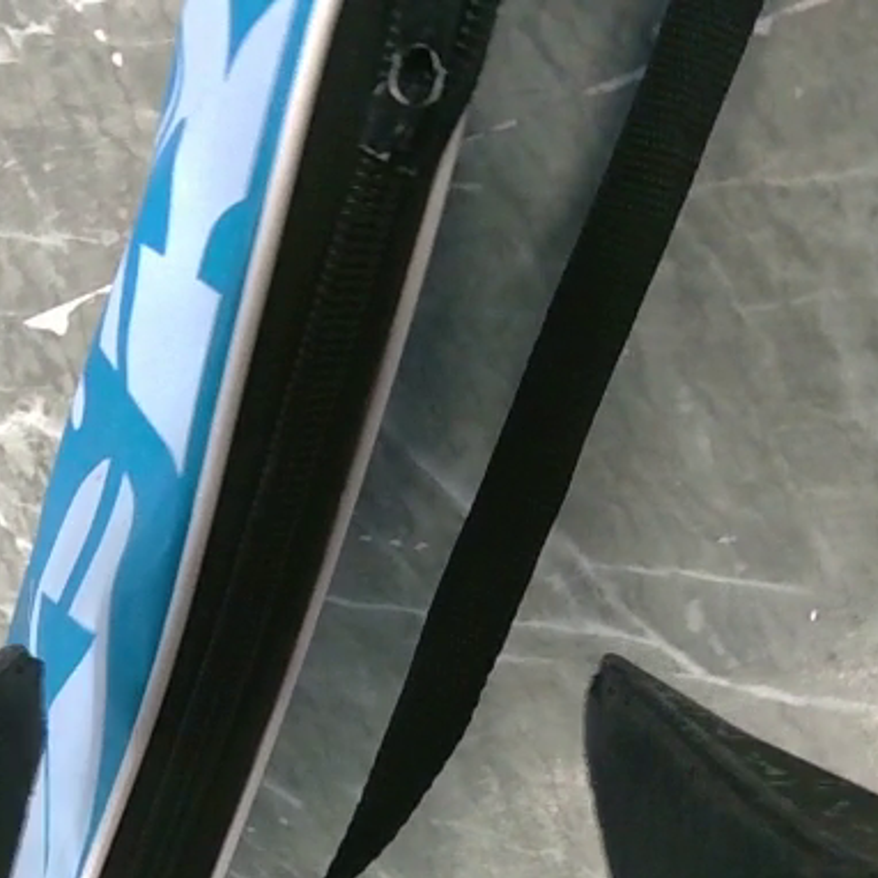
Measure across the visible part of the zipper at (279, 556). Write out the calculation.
Real span ≈ 1.7 cm
Opposite edges: (213, 534), (318, 570)
Span in the image = sqrt((318 - 213)^2 + (570 - 534)^2) = 111 px
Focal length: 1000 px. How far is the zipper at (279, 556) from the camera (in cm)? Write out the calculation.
Distance from the camera = focal length * real span / span in the image = 1000 * 1.7 / 111 = 15.3 cm
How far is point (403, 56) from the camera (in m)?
0.133
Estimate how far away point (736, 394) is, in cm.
26.1
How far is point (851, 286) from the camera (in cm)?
24.4
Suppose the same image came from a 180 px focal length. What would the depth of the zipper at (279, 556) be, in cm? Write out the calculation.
Distance from the camera = focal length * real span / span in the image = 180 * 1.7 / 111 = 2.8 cm
